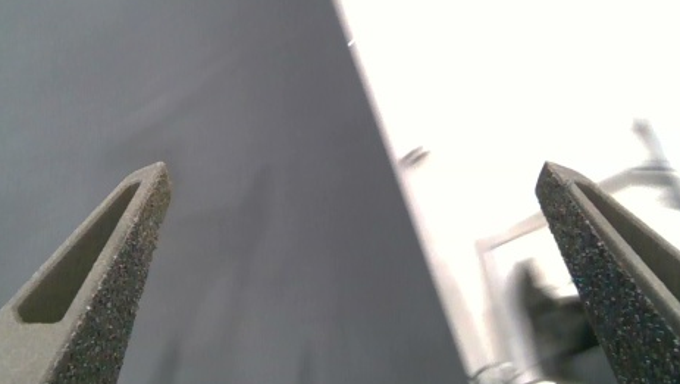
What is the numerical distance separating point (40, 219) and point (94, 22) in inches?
7.60

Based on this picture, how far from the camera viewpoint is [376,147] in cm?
47.6

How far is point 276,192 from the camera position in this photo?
0.423 metres

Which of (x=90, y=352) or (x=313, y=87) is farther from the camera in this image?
(x=313, y=87)

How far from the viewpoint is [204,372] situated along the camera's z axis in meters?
0.350

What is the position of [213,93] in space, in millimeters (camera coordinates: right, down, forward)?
(-118, -91, 438)

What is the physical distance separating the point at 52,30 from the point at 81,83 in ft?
0.197

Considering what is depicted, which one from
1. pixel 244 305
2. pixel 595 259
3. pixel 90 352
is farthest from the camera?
pixel 244 305

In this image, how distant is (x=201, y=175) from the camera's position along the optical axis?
0.405 meters

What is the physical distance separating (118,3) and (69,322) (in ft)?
1.480

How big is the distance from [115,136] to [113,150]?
14 mm

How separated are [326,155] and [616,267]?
369 mm

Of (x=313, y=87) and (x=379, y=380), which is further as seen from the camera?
(x=313, y=87)

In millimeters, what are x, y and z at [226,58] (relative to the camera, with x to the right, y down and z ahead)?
(-110, -129, 457)

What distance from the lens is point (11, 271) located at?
0.329m

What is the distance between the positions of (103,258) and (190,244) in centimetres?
30.5

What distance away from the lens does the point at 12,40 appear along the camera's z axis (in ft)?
1.288

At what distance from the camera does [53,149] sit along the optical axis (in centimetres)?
37.1

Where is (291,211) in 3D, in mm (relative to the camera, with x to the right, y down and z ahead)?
(-44, 17, 421)

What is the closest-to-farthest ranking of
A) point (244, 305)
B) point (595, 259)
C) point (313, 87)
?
point (595, 259), point (244, 305), point (313, 87)

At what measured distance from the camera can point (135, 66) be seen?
422 millimetres

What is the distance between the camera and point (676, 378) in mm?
79

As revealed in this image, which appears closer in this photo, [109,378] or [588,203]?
[109,378]
